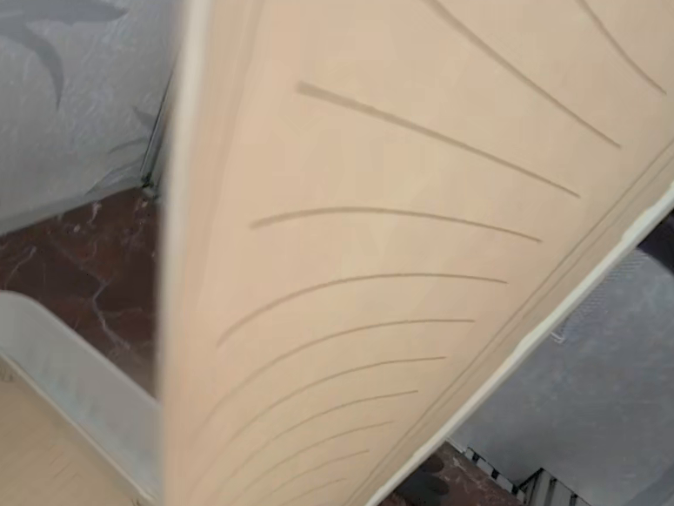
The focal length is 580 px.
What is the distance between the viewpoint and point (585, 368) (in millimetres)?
855

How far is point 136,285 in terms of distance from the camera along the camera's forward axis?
0.746 m

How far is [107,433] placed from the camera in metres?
0.534

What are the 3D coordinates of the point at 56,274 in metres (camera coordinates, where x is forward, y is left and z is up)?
(0.680, 0.351, -0.022)

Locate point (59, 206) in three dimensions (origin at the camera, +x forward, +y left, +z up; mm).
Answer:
(780, 393, 67)

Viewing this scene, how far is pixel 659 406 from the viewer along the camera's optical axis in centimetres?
83.7

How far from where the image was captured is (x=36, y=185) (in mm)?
763

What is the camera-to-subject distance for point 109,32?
2.448 feet

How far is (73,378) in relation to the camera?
21.16 inches

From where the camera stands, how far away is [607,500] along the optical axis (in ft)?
2.916

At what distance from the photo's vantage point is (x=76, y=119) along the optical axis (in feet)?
2.536

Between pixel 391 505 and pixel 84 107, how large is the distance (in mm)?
623

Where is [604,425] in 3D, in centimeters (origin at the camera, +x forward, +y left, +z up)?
(86.4, -32.3, -21.3)
